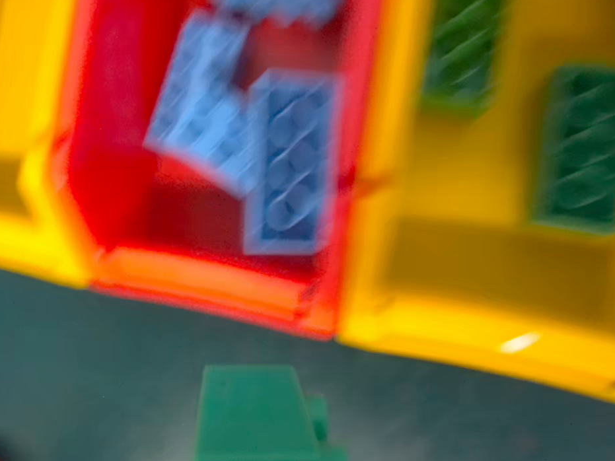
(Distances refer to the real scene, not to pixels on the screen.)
Question: So how far is point [533, 80] from point [364, 447]? No need to be exact. Reply in plain English.
Answer: Somewhere around 0.18 metres.

Question: How far off is point [364, 447] from whoever took this picture? No need to be exact. Reply in plain English.
Answer: The depth is 0.22 metres.

Question: Which is farther away in this picture, point [559, 325] or point [574, 246]? Reply in plain English.
Answer: Point [574, 246] is further away.

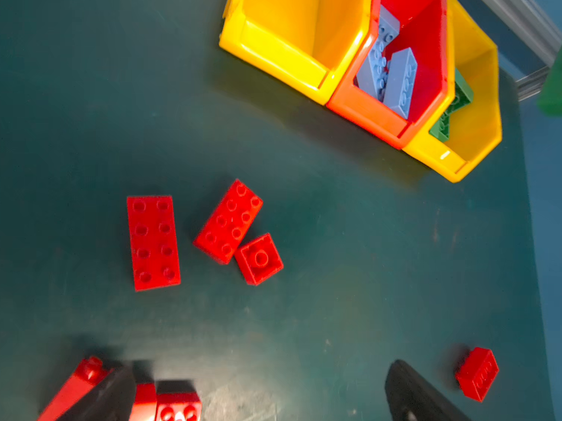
Question: So how far is point [148, 316] from point [182, 219]? No need to be exact. Reply in plain English.
Answer: Somewhere around 0.08 metres.

Question: How far off is point [166, 307] from whoever took this picture? No need to be exact. Reply in plain English.
Answer: The depth is 0.19 metres.

Question: Which is farther away in this picture, point [369, 215] or point [115, 398]? Reply in plain English.
Answer: Point [369, 215] is further away.

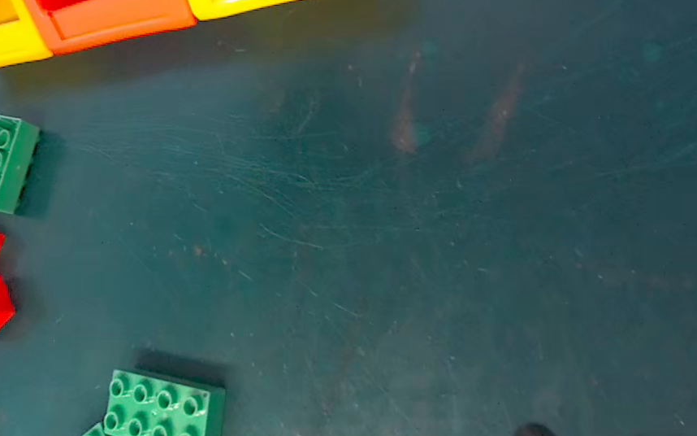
Question: So how far is point [391, 255] from point [474, 102]? No need to be exact. Reply in plain English.
Answer: Somewhere around 0.08 metres.

Question: How far off is point [448, 224] from whoever took this picture? No need to be exact. Reply in plain English.
Answer: The depth is 0.29 metres.

Question: Which is farther away in this picture, point [636, 136] or point [103, 255]? Reply in plain English.
Answer: Point [103, 255] is further away.

